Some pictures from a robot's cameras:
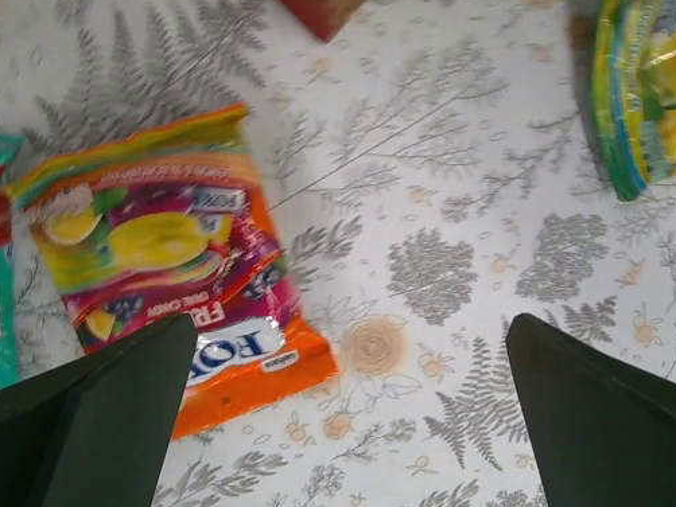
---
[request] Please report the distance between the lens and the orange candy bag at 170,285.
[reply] The camera is separated from the orange candy bag at 170,285 by 29.2 cm.
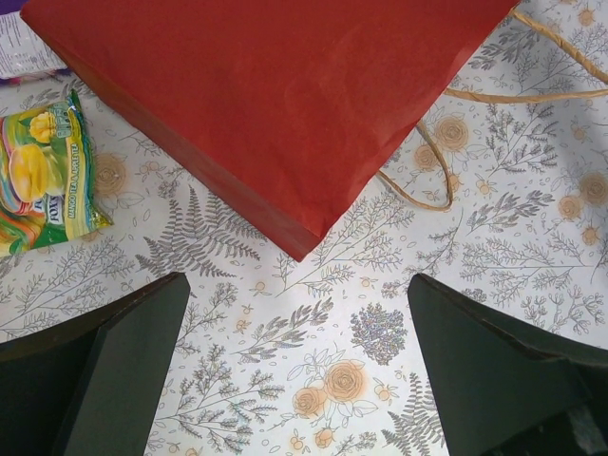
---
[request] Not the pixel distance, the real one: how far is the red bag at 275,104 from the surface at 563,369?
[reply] From the red bag at 275,104 to the surface at 563,369 it is 20.5 cm.
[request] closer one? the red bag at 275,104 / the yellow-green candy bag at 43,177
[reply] When the red bag at 275,104 and the yellow-green candy bag at 43,177 are compared by distance to the camera, the closer is the red bag.
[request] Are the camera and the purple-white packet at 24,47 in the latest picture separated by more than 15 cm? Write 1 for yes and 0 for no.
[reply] 1
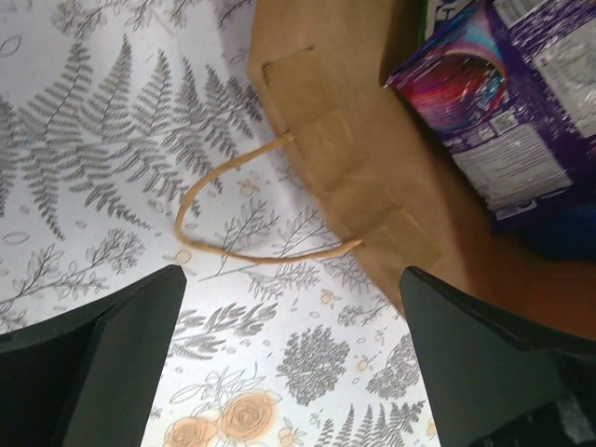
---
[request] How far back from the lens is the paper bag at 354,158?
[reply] From the lens, the paper bag at 354,158 is about 22.9 cm away.
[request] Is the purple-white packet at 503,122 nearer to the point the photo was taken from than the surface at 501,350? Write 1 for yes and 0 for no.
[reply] 0
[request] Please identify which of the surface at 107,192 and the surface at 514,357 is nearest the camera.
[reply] Looking at the surface at 107,192 and the surface at 514,357, the camera sits closer to the surface at 514,357.
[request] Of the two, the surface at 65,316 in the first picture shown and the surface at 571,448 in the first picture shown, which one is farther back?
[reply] Of the surface at 65,316 in the first picture shown and the surface at 571,448 in the first picture shown, the one farther from the camera is the surface at 65,316 in the first picture shown.
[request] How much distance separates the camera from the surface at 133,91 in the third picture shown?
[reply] Along the camera's viewing axis, the surface at 133,91 in the third picture shown is 19.3 cm out.
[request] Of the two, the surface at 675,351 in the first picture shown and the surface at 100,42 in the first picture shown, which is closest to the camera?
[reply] Checking the surface at 675,351 in the first picture shown against the surface at 100,42 in the first picture shown, the one with less depth is the surface at 100,42 in the first picture shown.
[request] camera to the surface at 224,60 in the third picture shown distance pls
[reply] The surface at 224,60 in the third picture shown is at a depth of 20.9 cm.
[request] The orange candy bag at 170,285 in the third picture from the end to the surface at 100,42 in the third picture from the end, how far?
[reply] A string stretched from the orange candy bag at 170,285 in the third picture from the end to the surface at 100,42 in the third picture from the end would measure 14.1 cm.
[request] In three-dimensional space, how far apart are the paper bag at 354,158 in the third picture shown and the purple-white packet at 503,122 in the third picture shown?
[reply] A straight line from the paper bag at 354,158 in the third picture shown to the purple-white packet at 503,122 in the third picture shown would be 9.5 cm long.
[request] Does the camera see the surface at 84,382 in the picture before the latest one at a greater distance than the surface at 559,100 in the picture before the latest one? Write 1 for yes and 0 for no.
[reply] 0
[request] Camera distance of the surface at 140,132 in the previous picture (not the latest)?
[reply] The camera depth at the surface at 140,132 in the previous picture (not the latest) is 37.0 cm.
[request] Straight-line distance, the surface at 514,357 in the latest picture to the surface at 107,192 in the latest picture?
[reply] Between the surface at 514,357 in the latest picture and the surface at 107,192 in the latest picture, the distance is 19.8 cm.
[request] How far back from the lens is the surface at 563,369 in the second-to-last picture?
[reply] The distance from the camera to the surface at 563,369 in the second-to-last picture is 6.2 cm.
